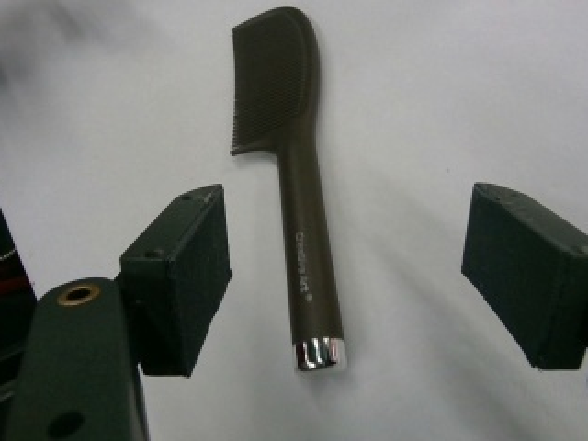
Query: 48 cm: is the point at (153, 199) farther than that from the camera?
Result: nope
Query: 8 cm: is the point at (495, 164) farther than that from the camera?
Result: yep
Query: 10 cm: is the point at (486, 87) farther than that from the camera?
Result: yep
Query: 9.8 cm: is the point at (333, 258) farther than that from the camera?
Result: yep
Query: 29 cm: is the point at (451, 329) farther than that from the camera?
Result: nope
